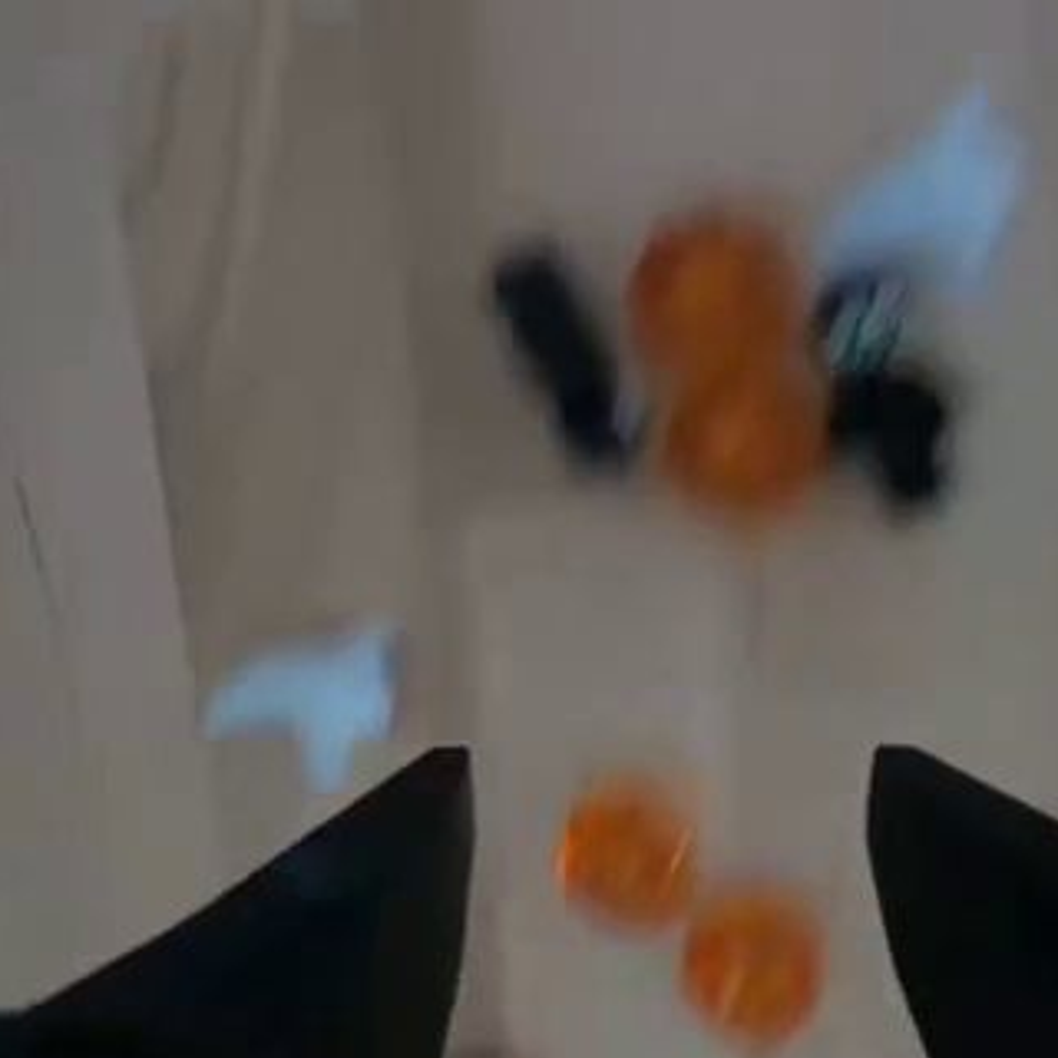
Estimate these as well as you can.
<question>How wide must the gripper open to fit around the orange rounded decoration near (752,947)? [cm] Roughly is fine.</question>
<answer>2 centimeters</answer>
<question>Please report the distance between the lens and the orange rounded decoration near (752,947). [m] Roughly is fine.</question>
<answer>0.17 meters</answer>
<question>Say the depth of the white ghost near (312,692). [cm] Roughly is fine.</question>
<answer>17 centimeters</answer>
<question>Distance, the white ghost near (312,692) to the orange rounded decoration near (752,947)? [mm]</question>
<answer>81 millimeters</answer>
